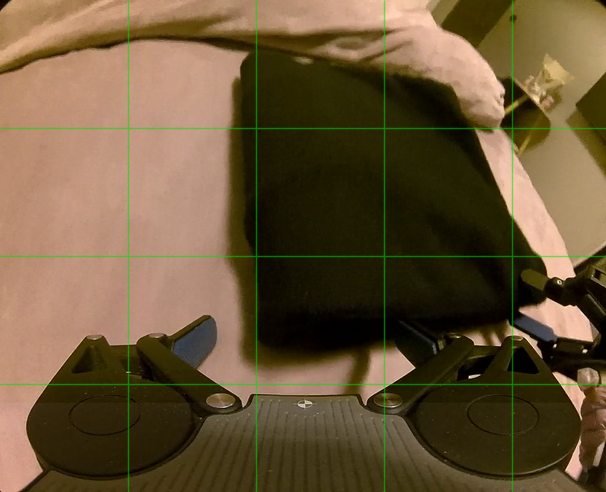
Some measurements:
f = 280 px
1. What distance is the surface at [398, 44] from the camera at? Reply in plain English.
The depth of the surface at [398, 44] is 0.397 m.
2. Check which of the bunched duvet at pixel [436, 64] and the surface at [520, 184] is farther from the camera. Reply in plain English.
Between the bunched duvet at pixel [436, 64] and the surface at [520, 184], the one lying at greater depth is the surface at [520, 184].
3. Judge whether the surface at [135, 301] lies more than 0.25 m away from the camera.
No
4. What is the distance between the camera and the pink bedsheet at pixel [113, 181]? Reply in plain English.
The range from the camera to the pink bedsheet at pixel [113, 181] is 0.177 m.
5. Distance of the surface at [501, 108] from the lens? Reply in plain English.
Along the camera's viewing axis, the surface at [501, 108] is 0.516 m out.
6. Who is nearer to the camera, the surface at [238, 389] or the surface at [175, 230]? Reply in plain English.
Of the surface at [175, 230] and the surface at [238, 389], the one nearer the lens is the surface at [238, 389].
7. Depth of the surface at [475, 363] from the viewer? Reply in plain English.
The image puts the surface at [475, 363] at a depth of 0.081 m.
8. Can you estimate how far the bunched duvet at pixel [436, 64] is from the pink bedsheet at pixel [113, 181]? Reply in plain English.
The real-world distance between the pink bedsheet at pixel [113, 181] and the bunched duvet at pixel [436, 64] is approximately 0.563 m.
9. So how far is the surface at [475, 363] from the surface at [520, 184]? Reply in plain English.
In the real scene, the surface at [475, 363] and the surface at [520, 184] are separated by 0.626 m, point to point.
